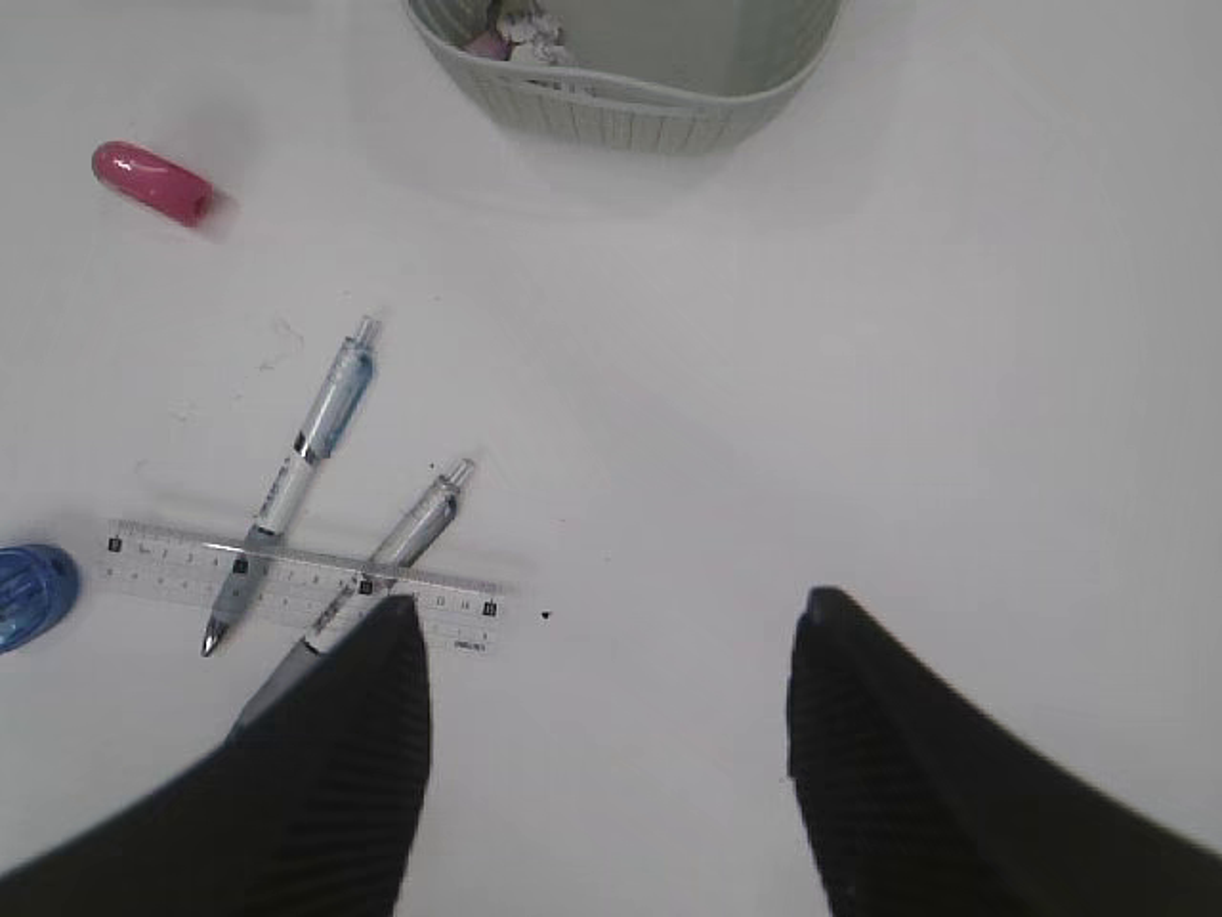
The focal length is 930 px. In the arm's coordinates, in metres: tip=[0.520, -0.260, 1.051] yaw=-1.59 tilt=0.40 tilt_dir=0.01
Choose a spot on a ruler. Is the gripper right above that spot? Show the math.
Ruler: at (146, 562)
Going straight down, the gripper lands at: (600, 466)
Error right in the image ≈ -0.180 m
Error up in the image ≈ -0.036 m
Image right, in the arm's axes = (cos(yaw), sin(yaw)) = (cos(-1.59), sin(-1.59)) = (-0.019, -1.000)
Image up, in the arm's axes = (-sin(yaw), cos(yaw)) = (1.000, -0.019)
Move = error right × image right + error up × image up = -0.180 × (-0.019, -1.000) + (-0.036) × (1.000, -0.019) = (-0.033, 0.181) m
Goal = tip + move = (0.520, -0.260) + (-0.033, 0.181) = (0.487, -0.079) m
Distance to move = √((-0.033)² + 0.181²) = 0.184 m
Lined up (within 0.02 m)? 0.184 ≥ 0.02, so no
